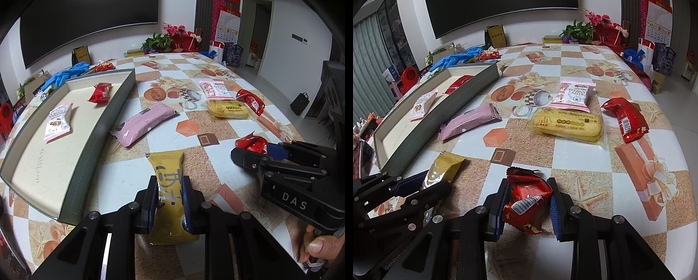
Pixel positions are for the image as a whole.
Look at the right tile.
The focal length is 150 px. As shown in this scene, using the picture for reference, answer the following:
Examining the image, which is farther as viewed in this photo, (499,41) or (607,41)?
(499,41)

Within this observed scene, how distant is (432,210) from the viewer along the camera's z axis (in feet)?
0.356

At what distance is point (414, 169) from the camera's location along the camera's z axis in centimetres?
15.6

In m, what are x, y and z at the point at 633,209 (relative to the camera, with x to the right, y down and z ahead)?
(0.094, 0.061, 0.090)

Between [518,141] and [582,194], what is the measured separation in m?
0.086

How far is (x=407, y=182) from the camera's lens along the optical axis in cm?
10.7

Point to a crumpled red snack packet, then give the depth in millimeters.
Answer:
[527,190], 98 millimeters

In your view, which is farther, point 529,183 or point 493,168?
point 493,168

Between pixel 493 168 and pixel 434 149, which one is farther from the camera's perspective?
pixel 434 149

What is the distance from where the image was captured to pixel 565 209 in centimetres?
7.6

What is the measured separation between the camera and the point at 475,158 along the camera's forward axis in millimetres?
153

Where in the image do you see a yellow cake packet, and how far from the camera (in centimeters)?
(567, 124), 14.6 centimeters

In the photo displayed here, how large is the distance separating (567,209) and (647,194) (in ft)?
0.305

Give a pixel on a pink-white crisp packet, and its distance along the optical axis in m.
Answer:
(573, 94), 0.174 m

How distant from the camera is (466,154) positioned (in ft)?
0.524

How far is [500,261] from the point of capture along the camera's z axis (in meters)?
0.083

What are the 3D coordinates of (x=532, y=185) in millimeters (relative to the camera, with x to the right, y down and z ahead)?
(5, 32, 99)

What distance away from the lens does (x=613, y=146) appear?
0.448 ft

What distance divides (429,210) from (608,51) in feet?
1.835
